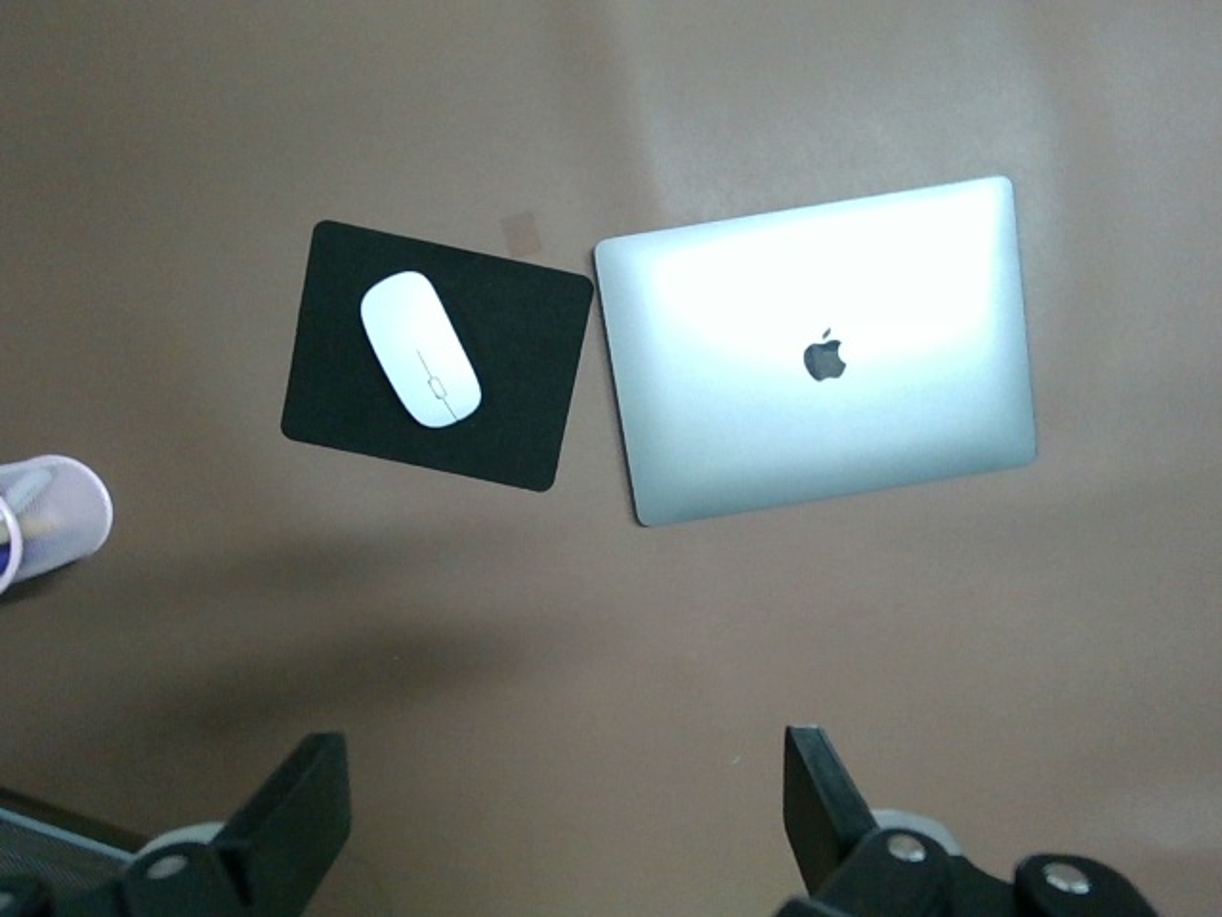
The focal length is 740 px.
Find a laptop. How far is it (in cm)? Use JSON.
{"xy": [821, 352], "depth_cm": 53.8}
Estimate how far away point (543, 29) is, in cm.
51.1
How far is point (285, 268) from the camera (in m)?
0.53
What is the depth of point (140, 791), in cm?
58.0
